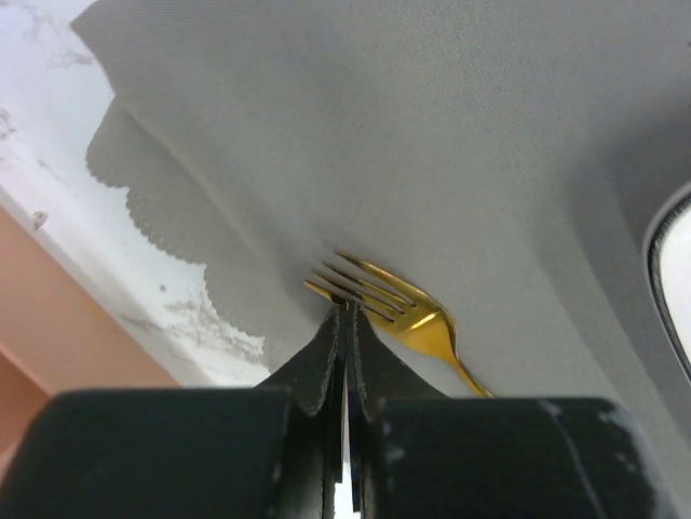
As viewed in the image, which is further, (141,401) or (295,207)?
(295,207)

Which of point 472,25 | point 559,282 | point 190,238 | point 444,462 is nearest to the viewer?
point 444,462

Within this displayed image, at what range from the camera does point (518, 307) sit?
14.0 cm

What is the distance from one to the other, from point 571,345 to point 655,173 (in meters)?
0.06

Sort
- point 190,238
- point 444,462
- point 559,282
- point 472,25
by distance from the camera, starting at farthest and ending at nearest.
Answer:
point 190,238
point 559,282
point 472,25
point 444,462

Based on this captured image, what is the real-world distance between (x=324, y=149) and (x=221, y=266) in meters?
0.06

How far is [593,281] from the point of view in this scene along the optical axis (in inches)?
5.13

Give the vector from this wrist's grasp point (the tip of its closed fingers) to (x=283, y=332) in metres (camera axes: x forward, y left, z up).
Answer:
(0.021, 0.026, -0.010)

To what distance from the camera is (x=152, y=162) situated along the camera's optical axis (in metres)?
0.15

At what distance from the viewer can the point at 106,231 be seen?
176 mm

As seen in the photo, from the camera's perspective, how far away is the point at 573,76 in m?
0.11

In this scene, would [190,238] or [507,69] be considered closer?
[507,69]

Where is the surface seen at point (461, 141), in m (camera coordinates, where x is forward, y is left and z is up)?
(0.122, -0.032, 0.035)

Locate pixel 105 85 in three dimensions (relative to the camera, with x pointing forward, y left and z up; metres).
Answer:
(0.148, 0.087, 0.062)

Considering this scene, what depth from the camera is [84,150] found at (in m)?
0.16

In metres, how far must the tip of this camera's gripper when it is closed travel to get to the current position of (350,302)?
0.007

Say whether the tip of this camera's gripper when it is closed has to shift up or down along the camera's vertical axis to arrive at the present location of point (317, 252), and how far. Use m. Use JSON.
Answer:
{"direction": "up", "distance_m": 0.022}

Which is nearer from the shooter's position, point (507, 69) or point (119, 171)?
point (507, 69)

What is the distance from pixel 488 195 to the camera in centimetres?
12.7

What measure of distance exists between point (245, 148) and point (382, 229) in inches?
2.03

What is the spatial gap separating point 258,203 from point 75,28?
0.270 ft

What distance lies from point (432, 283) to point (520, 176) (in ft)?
0.14

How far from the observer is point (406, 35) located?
0.375 ft

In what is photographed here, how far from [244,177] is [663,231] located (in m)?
0.12

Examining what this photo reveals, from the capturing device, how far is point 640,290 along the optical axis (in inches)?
5.03

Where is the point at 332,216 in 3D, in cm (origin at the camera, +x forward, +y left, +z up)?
(14.2, 0.7, 1.5)

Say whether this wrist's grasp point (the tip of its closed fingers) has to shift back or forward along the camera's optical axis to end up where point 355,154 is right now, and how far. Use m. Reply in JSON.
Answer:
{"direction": "back", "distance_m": 0.018}
